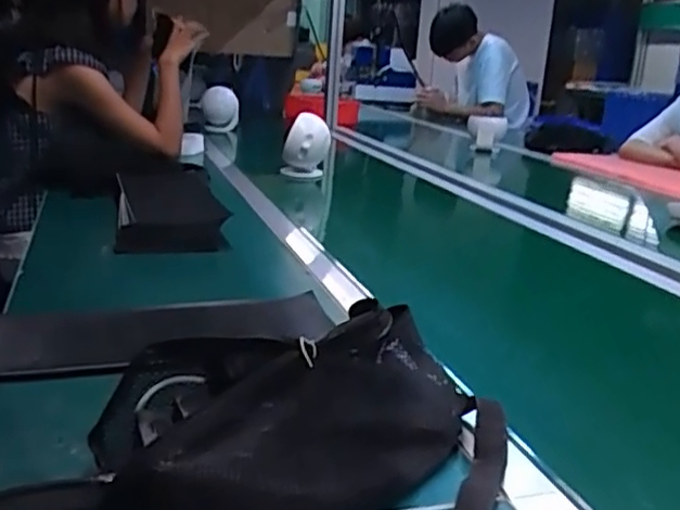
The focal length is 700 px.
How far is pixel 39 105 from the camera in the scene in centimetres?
151.4

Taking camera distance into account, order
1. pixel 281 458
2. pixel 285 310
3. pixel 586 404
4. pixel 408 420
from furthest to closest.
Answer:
pixel 586 404 > pixel 285 310 > pixel 408 420 > pixel 281 458

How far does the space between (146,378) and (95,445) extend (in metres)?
0.053

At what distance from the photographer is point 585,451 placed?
46.93 inches

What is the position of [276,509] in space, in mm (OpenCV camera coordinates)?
(-38, 152, 416)

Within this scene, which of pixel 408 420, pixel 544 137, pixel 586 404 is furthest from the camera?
pixel 544 137

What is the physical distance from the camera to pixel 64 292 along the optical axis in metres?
1.013

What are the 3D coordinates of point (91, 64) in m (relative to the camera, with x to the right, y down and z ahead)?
(-0.544, -0.417, 1.514)

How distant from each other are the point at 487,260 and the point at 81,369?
140.8cm

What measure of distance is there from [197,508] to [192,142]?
137.0 cm

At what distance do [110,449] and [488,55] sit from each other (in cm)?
259.6

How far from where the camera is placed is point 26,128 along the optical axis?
59.09 inches

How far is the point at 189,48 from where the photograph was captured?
1559 millimetres

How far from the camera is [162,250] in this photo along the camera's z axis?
94.7cm

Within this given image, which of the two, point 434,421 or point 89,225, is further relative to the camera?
point 89,225

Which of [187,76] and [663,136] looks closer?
[187,76]

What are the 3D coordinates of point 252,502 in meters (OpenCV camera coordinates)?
(-0.052, 0.147, 0.413)

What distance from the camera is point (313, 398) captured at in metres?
0.473

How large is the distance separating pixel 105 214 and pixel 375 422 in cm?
76.9

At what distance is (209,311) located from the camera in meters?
0.735

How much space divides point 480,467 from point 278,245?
618 mm

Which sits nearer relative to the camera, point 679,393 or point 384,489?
point 384,489

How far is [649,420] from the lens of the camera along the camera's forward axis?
108.7 cm
